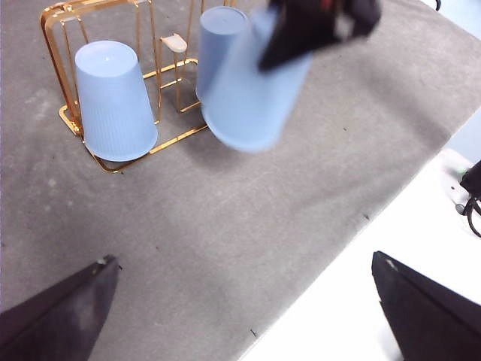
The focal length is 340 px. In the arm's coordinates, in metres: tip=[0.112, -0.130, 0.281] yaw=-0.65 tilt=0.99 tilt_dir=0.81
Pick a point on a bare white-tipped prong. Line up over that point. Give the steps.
Bare white-tipped prong: at (174, 42)
Going straight down, the gripper lands: below the picture
Offset right in the picture ≈ -0.061 m
Offset up in the picture ≈ 0.285 m
Picture right, in the arm's axes = (cos(yaw), sin(yaw)) = (cos(-0.65), sin(-0.65)) = (0.796, -0.605)
Picture up, in the arm's axes = (-sin(yaw), cos(yaw)) = (0.605, 0.796)
Move = offset right * picture right + offset up * picture up = -0.061 * (0.796, -0.605) + 0.285 * (0.605, 0.796) = (0.124, 0.264) m
Target = tip + move = (0.112, -0.130) + (0.124, 0.264) = (0.236, 0.134) m
Length of the move = sqrt(0.124^2 + 0.264^2) = 0.292 m
Lined up before the move (within 0.02 m)? 0.292 >= 0.02, so no
